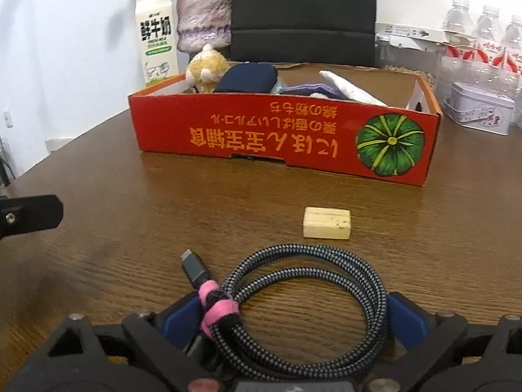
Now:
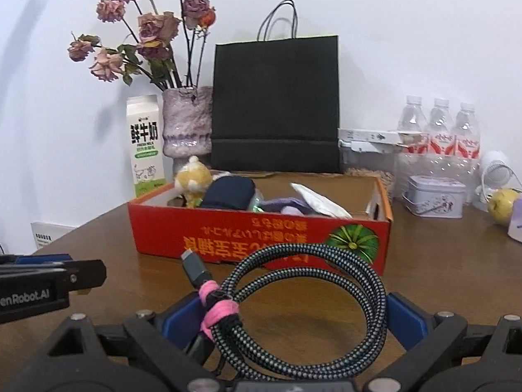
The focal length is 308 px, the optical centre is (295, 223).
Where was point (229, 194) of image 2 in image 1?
[246, 81]
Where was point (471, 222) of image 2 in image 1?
[517, 142]
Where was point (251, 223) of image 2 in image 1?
[269, 108]
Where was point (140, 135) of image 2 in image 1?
[152, 31]
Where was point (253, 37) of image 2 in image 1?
out of view
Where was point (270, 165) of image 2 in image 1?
[297, 56]
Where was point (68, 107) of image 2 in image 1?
[77, 19]
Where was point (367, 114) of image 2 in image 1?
[408, 14]
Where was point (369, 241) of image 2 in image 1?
[412, 137]
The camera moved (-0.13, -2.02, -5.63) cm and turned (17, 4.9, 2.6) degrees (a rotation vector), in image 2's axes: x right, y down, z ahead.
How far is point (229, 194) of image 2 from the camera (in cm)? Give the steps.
In image 1: (246, 81)
Lens distortion: too large to triangulate
Estimated depth ≈ 41.3 cm
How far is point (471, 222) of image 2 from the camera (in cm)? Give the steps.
In image 1: (517, 142)
Lens distortion: too large to triangulate
Estimated depth ≈ 50.3 cm
